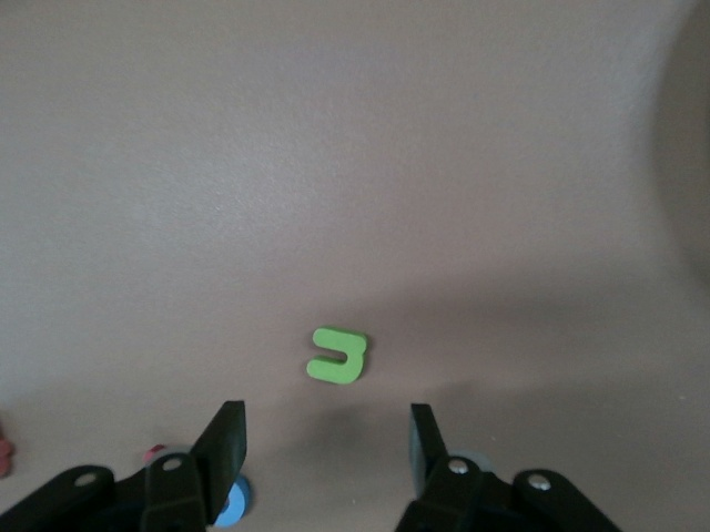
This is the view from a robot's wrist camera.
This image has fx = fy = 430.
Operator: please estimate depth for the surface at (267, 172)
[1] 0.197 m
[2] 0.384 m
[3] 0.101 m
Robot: [1] 0.197 m
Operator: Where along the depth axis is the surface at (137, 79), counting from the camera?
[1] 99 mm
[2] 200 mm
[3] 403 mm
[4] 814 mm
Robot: [2] 200 mm
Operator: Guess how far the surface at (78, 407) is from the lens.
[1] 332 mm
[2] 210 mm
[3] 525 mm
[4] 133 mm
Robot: [2] 210 mm
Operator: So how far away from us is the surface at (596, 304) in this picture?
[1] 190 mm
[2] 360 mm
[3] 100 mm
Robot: [1] 190 mm
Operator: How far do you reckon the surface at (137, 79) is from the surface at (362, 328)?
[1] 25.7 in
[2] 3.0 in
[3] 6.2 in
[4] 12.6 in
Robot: [3] 6.2 in
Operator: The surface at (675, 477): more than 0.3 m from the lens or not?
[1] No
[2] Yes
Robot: [1] No
